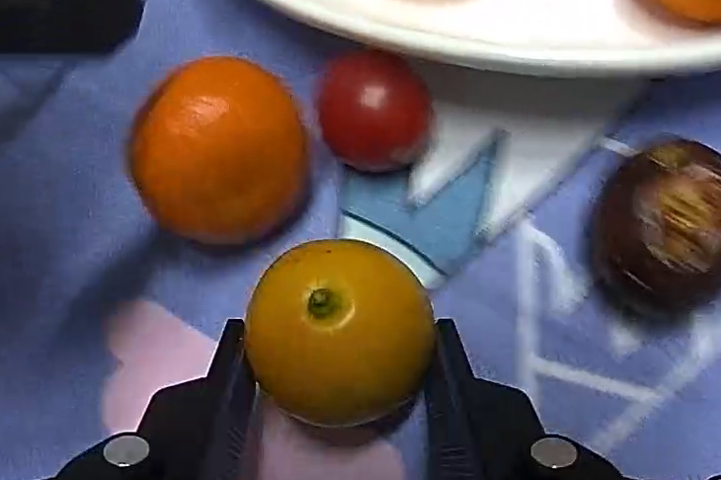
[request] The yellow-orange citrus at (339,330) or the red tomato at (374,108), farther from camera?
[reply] red tomato
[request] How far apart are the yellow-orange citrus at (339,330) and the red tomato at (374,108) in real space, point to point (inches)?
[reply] 2.3
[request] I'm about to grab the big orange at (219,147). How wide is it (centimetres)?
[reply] 4.2
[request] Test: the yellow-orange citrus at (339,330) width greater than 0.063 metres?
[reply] No
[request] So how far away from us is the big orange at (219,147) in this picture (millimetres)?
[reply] 126
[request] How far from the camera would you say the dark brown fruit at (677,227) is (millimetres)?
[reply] 112
